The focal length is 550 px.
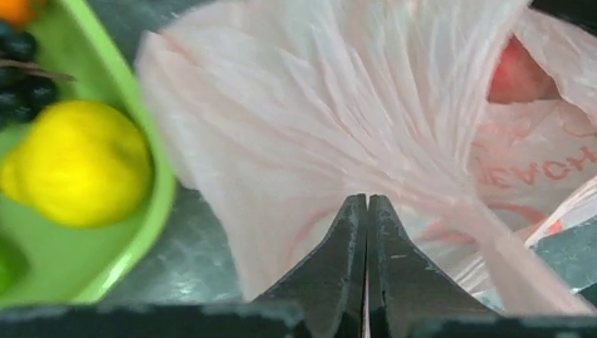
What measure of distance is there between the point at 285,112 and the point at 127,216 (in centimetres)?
17.0

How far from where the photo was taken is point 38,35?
378 mm

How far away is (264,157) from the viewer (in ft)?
0.68

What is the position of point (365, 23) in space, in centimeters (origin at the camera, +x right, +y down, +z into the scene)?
(2.7, -5.8, 21.3)

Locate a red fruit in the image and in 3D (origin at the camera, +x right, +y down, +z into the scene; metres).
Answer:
(513, 74), at (0.125, -0.055, 0.300)

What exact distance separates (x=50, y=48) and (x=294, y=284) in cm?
34.5

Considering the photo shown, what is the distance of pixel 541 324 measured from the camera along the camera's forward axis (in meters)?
0.03

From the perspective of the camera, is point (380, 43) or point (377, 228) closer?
point (377, 228)

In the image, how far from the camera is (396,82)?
204 millimetres

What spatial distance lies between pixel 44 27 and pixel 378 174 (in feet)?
0.93

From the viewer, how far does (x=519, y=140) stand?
298 millimetres

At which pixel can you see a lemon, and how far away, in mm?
[79, 165], 309 mm

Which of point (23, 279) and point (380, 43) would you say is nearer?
point (380, 43)

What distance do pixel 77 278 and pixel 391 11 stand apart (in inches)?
10.29

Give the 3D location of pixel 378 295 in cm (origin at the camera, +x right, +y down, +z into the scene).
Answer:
(1.3, 1.9, 8.4)

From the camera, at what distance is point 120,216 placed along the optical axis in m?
0.33

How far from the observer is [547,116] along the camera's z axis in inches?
11.72

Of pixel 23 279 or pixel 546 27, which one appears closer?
pixel 546 27

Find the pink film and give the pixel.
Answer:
(362, 77)

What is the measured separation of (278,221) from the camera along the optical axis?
0.21 meters
